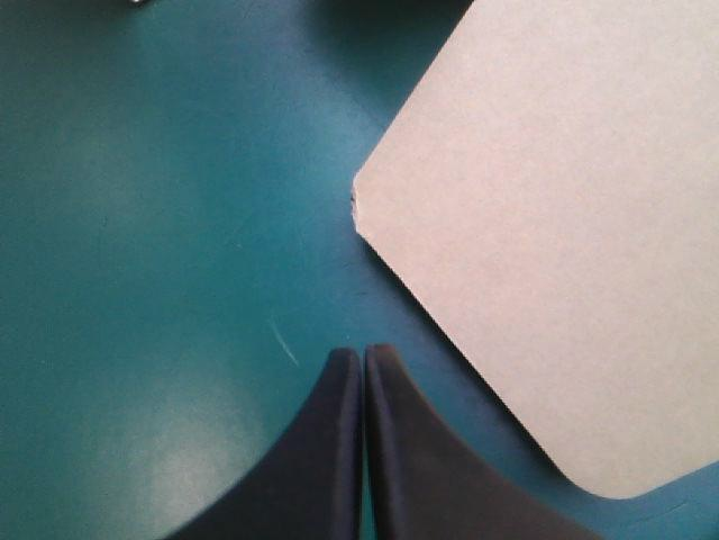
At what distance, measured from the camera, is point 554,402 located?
0.18 metres

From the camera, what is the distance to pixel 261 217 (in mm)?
208

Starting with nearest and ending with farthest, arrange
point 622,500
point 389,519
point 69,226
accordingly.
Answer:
point 389,519 → point 622,500 → point 69,226

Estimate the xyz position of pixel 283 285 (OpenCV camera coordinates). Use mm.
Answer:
(-26, 16, 201)

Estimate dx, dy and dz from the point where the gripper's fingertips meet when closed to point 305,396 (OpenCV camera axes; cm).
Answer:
(-1.9, 2.2, 7.1)

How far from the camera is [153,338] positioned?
0.658 feet

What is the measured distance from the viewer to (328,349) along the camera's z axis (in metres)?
0.19

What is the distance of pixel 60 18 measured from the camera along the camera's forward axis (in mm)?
238

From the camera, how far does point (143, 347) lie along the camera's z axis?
0.657ft

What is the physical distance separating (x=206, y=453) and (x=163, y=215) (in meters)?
0.09

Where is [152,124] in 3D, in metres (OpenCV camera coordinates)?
(-0.080, -0.047, 0.222)

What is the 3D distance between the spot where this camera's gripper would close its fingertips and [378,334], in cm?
7.4

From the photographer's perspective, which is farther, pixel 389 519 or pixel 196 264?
pixel 196 264

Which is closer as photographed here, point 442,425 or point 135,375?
point 442,425

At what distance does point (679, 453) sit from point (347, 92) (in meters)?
0.17

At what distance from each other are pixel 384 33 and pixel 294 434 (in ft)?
0.59

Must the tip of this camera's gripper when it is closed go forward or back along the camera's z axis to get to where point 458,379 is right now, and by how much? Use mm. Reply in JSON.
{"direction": "forward", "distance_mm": 68}

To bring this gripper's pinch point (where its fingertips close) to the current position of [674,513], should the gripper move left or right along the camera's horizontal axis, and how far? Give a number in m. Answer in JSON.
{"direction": "right", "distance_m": 0.097}

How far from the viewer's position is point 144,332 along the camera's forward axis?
202 millimetres

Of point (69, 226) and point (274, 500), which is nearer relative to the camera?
point (274, 500)

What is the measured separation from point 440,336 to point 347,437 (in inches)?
4.48

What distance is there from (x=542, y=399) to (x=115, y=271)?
6.18 inches

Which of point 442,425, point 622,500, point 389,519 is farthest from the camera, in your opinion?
point 622,500

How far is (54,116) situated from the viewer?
227 millimetres

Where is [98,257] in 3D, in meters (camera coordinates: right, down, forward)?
(-0.096, 0.006, 0.210)

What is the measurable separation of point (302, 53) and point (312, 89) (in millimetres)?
17

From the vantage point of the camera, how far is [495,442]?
0.18 meters
